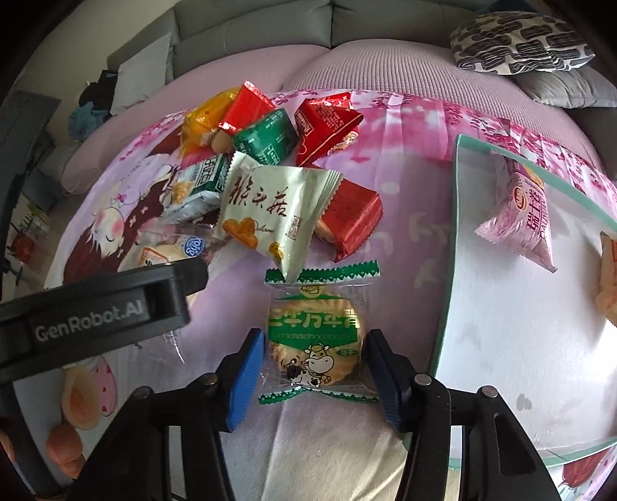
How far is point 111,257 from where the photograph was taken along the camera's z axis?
0.20 m

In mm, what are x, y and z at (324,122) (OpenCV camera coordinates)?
(9, -118, 160)

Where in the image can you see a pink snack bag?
[521, 216]

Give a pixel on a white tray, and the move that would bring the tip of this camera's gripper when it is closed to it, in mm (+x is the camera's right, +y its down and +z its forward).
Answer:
[501,328], offset (117, -1, -19)

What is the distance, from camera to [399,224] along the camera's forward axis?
155 mm

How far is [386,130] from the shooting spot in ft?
0.67

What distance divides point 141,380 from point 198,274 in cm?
11.0

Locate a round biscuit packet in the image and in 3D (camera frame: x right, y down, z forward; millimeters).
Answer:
(314, 339), at (1, 32, 108)

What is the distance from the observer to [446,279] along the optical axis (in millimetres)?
128

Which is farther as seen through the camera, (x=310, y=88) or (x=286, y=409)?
(x=310, y=88)

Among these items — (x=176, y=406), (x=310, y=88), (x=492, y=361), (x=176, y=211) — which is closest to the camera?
(x=176, y=406)

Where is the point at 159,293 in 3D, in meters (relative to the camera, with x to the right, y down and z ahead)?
(-0.046, 0.006, 0.060)

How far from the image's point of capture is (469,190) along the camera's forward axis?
15.7 centimetres

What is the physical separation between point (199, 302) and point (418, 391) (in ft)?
0.49

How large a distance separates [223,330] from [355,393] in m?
0.09

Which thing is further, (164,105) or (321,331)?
(164,105)

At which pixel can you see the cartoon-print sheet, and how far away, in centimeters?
[405, 200], 16.2 centimeters

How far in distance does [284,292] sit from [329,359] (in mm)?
41

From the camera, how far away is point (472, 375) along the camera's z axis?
0.340 feet

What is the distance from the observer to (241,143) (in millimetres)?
167

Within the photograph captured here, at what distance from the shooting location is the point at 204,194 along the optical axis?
166 mm
